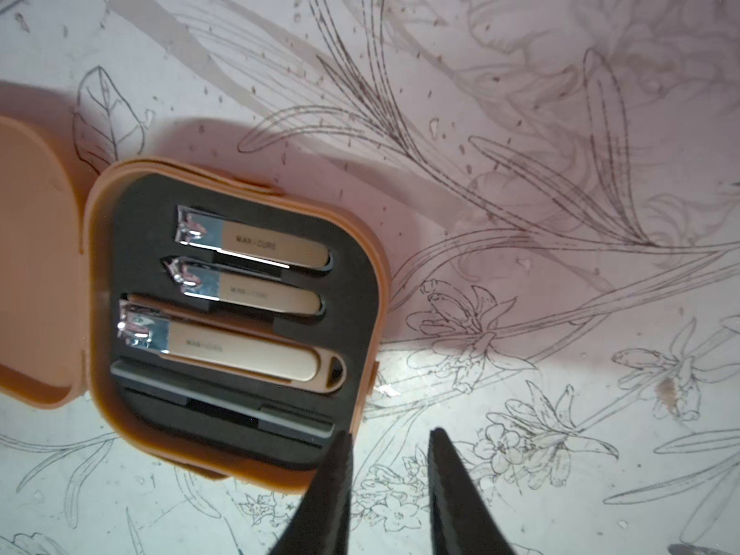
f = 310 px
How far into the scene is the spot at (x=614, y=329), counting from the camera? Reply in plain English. I'd estimate 0.109 meters.
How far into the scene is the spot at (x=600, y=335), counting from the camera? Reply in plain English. I'd estimate 0.111 meters.
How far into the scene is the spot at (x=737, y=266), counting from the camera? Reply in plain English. I'd estimate 0.098 meters.
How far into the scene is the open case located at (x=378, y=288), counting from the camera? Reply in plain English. I'd estimate 0.108 meters.
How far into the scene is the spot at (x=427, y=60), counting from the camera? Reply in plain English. I'd estimate 0.099 meters.
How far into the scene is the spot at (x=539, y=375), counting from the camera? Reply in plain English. I'd estimate 0.118 meters.
